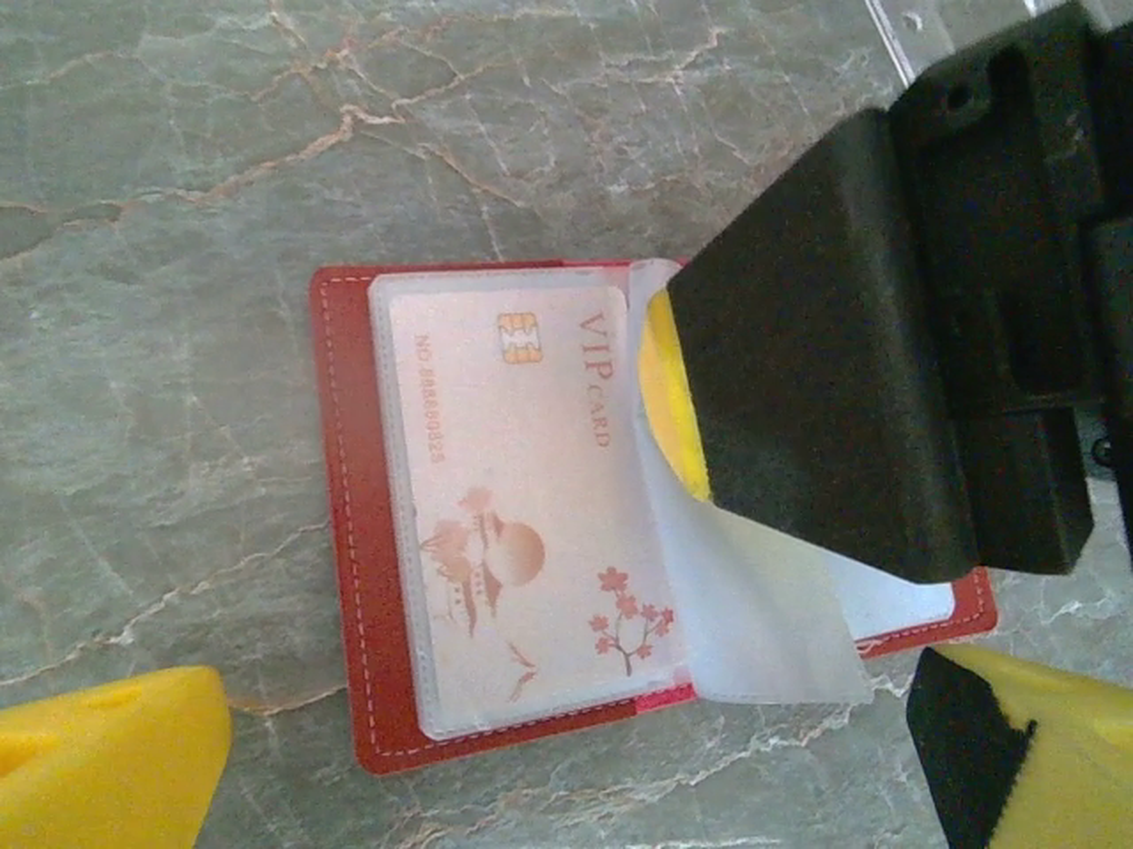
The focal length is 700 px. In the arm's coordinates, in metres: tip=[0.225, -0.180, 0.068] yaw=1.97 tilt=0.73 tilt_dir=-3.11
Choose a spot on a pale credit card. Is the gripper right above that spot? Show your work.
Pale credit card: pixel (533, 570)
Spot straight below the gripper: (497, 651)
Gap right in the image ≈ 0.007 m
Gap up in the image ≈ 0.016 m
Image right, in the arm's axes = (cos(yaw), sin(yaw)) = (cos(1.97), sin(1.97)) = (-0.389, 0.921)
Image up, in the arm's axes = (-sin(yaw), cos(yaw)) = (-0.921, -0.389)
Move = gap right * image right + gap up * image up = 0.007 * (-0.389, 0.921) + 0.016 * (-0.921, -0.389) = (-0.017, 0.000) m
New position = tip + move = (0.225, -0.180) + (-0.017, 0.000) = (0.208, -0.180) m
Length of the move = sqrt((-0.017)^2 + 0.000^2) = 0.017 m
Lined up (within 0.02 m)? 0.017 < 0.02, so yes
